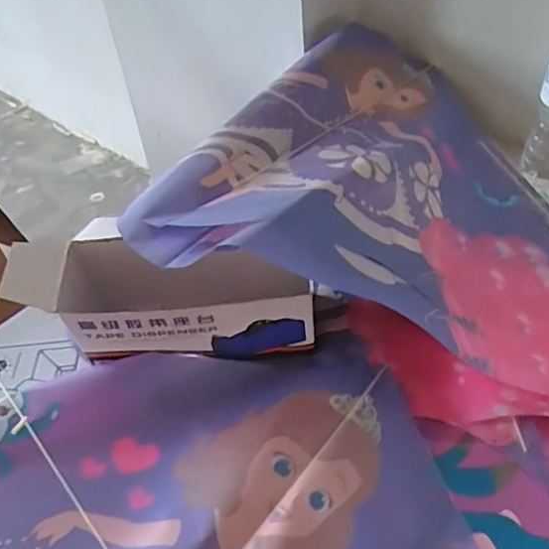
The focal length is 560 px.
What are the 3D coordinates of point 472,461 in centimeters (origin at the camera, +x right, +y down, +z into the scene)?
(16.7, 15.8, 46.2)

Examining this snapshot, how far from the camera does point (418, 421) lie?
19.33 inches

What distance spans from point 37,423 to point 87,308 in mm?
120

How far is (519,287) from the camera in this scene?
0.538 m

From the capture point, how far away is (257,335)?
511mm

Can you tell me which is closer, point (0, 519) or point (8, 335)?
point (0, 519)

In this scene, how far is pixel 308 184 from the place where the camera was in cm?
50.3

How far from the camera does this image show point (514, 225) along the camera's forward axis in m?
0.596

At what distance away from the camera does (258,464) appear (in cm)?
46.1

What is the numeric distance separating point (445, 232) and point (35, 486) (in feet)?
1.428

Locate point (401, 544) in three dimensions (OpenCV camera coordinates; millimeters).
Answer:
(95, 201, 409)

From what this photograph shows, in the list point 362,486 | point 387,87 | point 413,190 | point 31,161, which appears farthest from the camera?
point 31,161

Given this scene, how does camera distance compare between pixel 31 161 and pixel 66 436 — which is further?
pixel 31 161

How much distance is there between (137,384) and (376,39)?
1.824 ft

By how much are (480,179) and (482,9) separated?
397mm

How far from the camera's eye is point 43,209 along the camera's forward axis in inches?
60.47

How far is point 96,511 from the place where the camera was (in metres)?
0.463

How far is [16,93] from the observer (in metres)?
2.073

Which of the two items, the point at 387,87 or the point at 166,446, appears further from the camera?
the point at 387,87

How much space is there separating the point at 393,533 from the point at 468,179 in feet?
1.284

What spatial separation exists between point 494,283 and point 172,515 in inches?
14.04

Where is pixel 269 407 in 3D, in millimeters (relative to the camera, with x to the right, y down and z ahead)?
(-4, 119, 502)

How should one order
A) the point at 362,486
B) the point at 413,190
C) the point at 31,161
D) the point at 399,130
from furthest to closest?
the point at 31,161 > the point at 399,130 > the point at 413,190 > the point at 362,486
